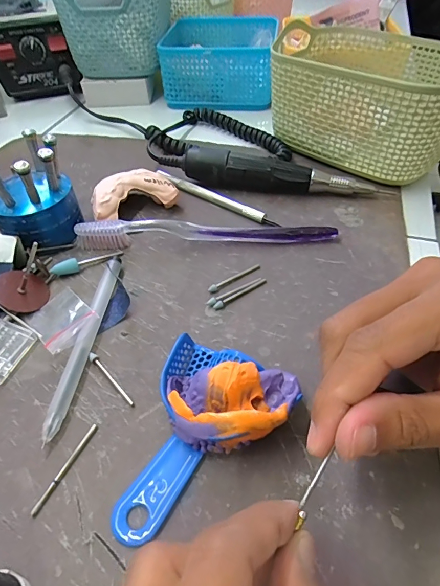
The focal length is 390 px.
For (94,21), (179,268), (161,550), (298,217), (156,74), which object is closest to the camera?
(161,550)

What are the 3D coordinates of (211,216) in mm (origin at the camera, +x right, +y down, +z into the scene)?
(-7, -63, 319)

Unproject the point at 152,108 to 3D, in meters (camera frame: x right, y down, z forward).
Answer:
(-0.082, -0.224, 0.472)

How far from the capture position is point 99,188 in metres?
0.300

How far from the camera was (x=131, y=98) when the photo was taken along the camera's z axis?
46.5 cm

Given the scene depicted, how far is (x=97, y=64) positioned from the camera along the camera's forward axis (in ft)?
1.432

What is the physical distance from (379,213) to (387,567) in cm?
24.0

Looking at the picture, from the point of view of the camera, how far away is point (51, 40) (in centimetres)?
45.2

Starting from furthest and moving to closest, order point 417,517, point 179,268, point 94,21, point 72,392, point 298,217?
point 94,21, point 298,217, point 179,268, point 72,392, point 417,517

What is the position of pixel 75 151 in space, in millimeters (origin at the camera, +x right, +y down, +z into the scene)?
(-145, -143, 391)

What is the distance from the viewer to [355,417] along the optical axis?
0.135m

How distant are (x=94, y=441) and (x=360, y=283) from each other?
0.602 ft

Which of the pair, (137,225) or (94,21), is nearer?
(137,225)

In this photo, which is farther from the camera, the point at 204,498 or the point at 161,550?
the point at 204,498

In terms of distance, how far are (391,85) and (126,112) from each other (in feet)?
1.052

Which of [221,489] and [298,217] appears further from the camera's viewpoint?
[298,217]

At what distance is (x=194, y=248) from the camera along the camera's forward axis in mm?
285

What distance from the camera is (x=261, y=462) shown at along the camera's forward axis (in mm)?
181

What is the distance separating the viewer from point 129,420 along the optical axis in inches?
7.72

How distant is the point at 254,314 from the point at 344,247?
0.302ft

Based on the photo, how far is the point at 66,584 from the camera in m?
0.151

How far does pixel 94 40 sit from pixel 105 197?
0.238m

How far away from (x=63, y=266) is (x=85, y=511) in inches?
6.12
